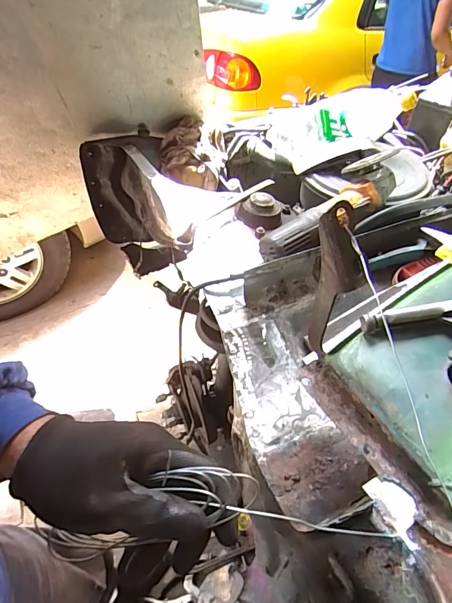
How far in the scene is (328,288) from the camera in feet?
1.179

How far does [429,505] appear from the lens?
0.948ft

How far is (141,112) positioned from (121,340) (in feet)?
4.455

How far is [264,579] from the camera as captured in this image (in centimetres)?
113.7

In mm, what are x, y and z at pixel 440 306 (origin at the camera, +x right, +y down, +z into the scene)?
(207, 5, 371)

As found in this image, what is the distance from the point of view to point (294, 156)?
0.921 m

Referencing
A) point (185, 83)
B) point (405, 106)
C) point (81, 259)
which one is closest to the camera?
point (405, 106)

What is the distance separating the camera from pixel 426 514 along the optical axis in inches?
11.33

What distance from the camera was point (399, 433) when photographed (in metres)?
0.308

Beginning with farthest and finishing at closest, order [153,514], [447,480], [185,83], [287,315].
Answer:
[185,83] > [287,315] > [447,480] > [153,514]

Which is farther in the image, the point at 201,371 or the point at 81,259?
the point at 81,259

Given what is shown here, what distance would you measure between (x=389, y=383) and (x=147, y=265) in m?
1.091

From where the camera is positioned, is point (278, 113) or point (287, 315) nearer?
point (287, 315)

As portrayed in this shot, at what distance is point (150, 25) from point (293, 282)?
59.1 cm

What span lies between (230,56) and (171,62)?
180.8 cm

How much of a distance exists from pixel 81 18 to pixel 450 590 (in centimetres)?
90.7

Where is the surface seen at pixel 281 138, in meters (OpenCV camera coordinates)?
(0.136, -0.401, 0.955)

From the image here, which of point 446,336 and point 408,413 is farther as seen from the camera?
point 446,336

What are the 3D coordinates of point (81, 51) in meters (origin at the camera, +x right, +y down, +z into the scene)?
(-0.271, -0.471, 0.747)

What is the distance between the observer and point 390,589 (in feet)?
0.899

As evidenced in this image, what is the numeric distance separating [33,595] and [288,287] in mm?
523

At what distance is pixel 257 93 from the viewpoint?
7.859 feet

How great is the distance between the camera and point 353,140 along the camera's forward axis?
743 millimetres
